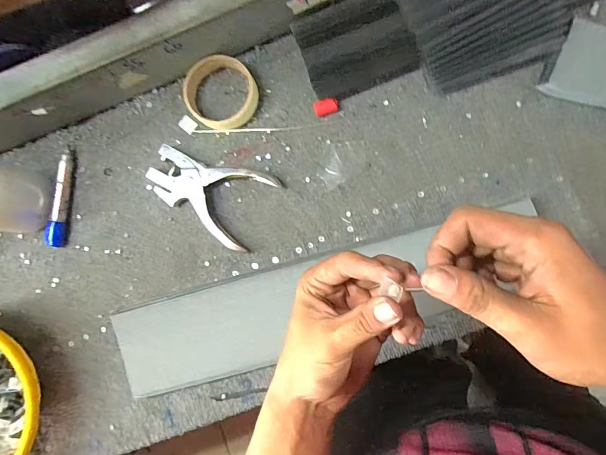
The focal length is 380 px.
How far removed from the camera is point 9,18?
45.4cm

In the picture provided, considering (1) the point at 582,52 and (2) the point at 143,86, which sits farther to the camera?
(2) the point at 143,86

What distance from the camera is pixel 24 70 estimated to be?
43.9 centimetres

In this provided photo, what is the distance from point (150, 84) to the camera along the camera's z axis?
1.606 feet

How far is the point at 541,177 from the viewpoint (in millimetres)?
420

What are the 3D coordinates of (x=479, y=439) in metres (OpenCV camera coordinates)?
(0.135, 0.161, 0.281)

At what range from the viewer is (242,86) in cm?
48.7

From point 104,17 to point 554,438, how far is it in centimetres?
59.9

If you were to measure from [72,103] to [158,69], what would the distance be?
11.5cm

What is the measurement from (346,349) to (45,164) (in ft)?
1.565

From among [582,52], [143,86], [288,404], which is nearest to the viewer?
[288,404]

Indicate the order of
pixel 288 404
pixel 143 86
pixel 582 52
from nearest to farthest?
pixel 288 404 → pixel 582 52 → pixel 143 86

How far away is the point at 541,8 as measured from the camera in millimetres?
390

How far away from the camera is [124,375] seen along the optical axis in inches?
19.00

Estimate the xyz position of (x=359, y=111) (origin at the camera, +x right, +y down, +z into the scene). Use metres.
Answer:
(0.070, -0.142, 0.465)

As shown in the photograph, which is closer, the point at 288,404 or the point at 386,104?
the point at 288,404

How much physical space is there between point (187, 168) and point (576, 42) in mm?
467

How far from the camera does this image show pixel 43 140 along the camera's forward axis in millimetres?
522

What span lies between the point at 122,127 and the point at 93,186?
83 mm

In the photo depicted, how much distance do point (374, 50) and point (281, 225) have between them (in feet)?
0.751

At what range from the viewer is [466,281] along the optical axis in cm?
21.0

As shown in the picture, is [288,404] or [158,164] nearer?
[288,404]

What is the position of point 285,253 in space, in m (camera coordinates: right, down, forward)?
(-0.019, 0.032, 0.467)
